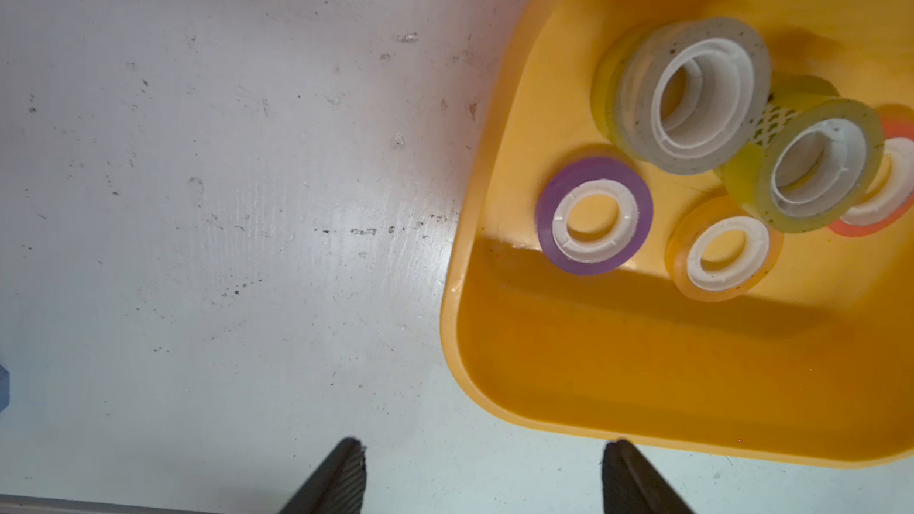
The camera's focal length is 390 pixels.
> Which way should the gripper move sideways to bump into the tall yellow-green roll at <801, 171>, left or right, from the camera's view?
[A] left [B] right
[B] right
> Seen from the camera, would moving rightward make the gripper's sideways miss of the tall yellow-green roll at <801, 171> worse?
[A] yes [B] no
[B] no
